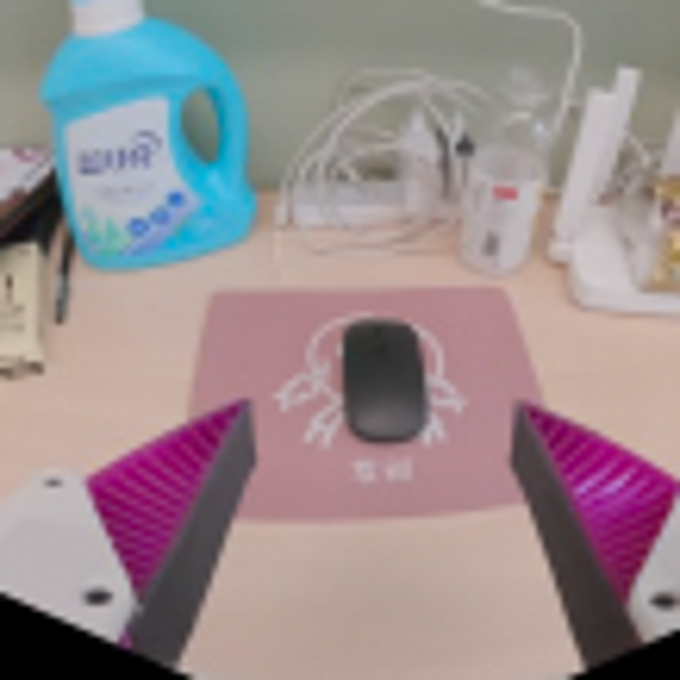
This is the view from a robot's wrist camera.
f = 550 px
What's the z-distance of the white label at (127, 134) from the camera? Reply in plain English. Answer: Around 38.8 cm.
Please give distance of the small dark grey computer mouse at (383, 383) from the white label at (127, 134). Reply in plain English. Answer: It's about 27.4 cm.
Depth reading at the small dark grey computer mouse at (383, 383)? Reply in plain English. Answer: Maybe 38.1 cm.
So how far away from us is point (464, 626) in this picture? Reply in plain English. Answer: 28.9 cm from the camera.
